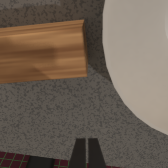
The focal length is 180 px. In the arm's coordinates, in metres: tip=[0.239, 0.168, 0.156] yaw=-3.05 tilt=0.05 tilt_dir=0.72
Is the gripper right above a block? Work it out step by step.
Block: at (29, 52)
Going straight down, the gripper lands at: (89, 86)
Gap right in the image ≈ -0.044 m
Gap up in the image ≈ 0.050 m
Image right, in the arm's axes = (cos(yaw), sin(yaw)) = (cos(-3.05), sin(-3.05)) = (-0.996, -0.091)
Image up, in the arm's axes = (-sin(yaw), cos(yaw)) = (0.091, -0.996)
Move = gap right × image right + gap up × image up = -0.044 × (-0.996, -0.091) + 0.050 × (0.091, -0.996) = (0.048, -0.046) m
Target = tip + move = (0.239, 0.168) + (0.048, -0.046) = (0.287, 0.122) m
Length of the move = √(0.048² + (-0.046)²) = 0.066 m
Lined up (within 0.02 m)? 0.066 ≥ 0.02, so no
